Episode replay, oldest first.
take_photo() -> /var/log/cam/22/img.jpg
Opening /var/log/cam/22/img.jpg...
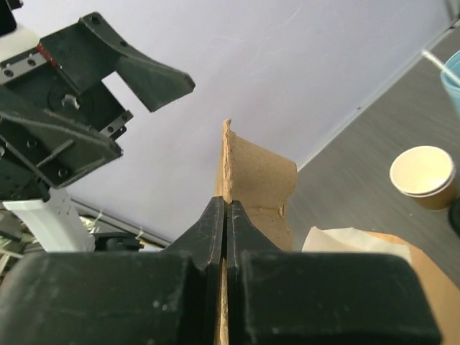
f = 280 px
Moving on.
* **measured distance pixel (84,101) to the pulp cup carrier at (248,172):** 19.1 cm
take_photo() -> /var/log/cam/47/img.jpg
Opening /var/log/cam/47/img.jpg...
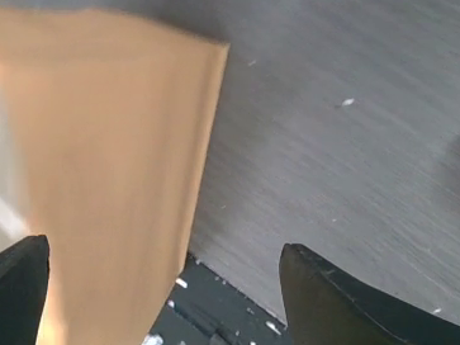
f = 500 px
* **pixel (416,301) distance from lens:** 42.3 cm
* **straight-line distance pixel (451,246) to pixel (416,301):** 5.5 cm
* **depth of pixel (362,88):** 39.2 cm
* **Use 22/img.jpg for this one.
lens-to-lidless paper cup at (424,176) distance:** 44.6 cm
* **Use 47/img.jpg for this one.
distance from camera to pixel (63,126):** 19.9 cm
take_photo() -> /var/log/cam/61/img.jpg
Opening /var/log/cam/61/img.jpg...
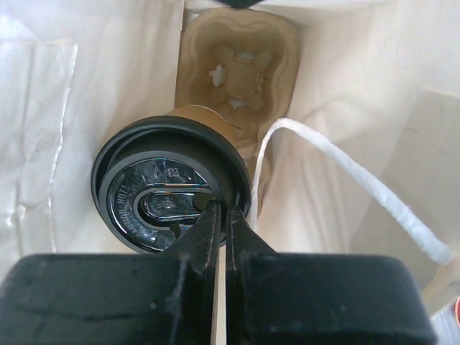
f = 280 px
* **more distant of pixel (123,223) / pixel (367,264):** Pixel (123,223)
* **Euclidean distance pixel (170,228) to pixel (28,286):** 11.9 cm
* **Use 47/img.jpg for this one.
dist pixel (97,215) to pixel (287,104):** 21.5 cm
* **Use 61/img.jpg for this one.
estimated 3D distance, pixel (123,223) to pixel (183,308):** 12.0 cm
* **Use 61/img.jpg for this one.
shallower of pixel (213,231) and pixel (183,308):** Pixel (183,308)
